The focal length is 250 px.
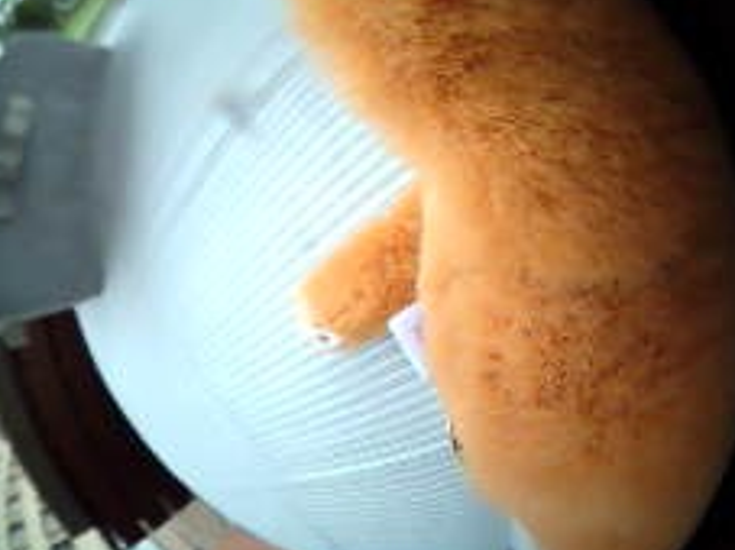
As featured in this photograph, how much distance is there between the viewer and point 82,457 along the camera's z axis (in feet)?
1.23

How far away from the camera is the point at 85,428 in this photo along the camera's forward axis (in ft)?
1.43

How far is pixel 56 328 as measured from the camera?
17.24 inches

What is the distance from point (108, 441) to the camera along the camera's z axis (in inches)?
19.81

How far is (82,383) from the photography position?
483 millimetres
